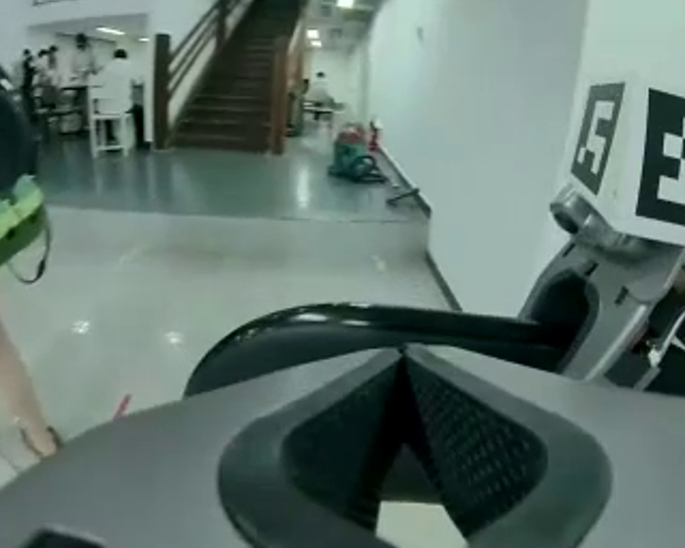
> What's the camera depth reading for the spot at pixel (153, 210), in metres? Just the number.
1.98
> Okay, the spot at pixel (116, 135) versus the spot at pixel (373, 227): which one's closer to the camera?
spot at pixel (373, 227)
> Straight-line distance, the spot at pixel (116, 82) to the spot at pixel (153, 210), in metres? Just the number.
2.18
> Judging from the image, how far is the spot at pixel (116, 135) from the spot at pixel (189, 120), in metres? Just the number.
0.90
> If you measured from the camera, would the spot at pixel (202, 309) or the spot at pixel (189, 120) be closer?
spot at pixel (202, 309)
